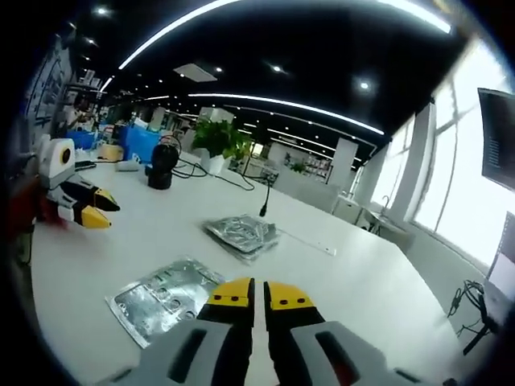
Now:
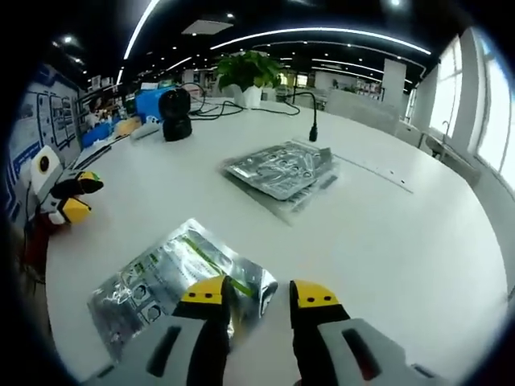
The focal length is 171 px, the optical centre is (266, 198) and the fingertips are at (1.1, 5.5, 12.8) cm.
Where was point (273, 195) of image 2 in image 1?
[239, 249]
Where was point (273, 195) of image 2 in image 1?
[240, 248]
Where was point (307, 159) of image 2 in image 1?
[259, 229]
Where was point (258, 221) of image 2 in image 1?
[230, 263]
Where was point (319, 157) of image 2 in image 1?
[267, 229]
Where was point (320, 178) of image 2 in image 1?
[267, 243]
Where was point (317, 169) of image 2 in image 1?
[265, 237]
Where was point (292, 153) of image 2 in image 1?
[248, 224]
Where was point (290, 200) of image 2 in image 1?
[248, 253]
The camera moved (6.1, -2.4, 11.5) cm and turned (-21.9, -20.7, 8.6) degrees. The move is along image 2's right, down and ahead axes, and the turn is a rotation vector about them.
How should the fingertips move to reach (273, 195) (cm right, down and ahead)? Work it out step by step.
Match in image 1: (239, 249)
Lens distortion: small
Without the rotation = (239, 249) rotated by (21.9, 20.7, -8.6) degrees = (305, 181)
Disparity in x = 305 - 273 = 32 px
Pixels from centre = 305 - 266 = 39 px
Depth = (focal length * move right - pixels from centre * move ahead) / disparity = (171 * 6.1 - 39 * 11.5) / 32 = (1043.1 - 448.5) / 32 = 594.6 / 32 = 18.6 cm
Right of the camera = (x - centre x) * depth / focal length = (273 - 266) * 18.6 / 171 = 0.8 cm
Down from the camera = (y - centre y) * depth / focal length = (195 - 198) * 18.6 / 171 = -0.3 cm
From the fingertips = (right, down, depth) - fingertips = (0.8, -0.3, 18.6) - (1.1, 5.5, 12.8) = (-0.3, -5.8, 5.8) cm
Between the fingers? no
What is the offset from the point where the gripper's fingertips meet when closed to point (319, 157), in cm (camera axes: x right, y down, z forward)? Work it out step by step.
Match in image 1: (267, 229)
Lens distortion: too large to triangulate
Depth ≈ 25.3 cm
Right of the camera ≈ 8.2 cm
Down from the camera ≈ -6.4 cm
From the fingertips = (right, down, depth) - fingertips = (8.2, -6.4, 25.3) - (1.1, 5.5, 12.8) = (7.1, -11.9, 12.5) cm
Between the fingers? no
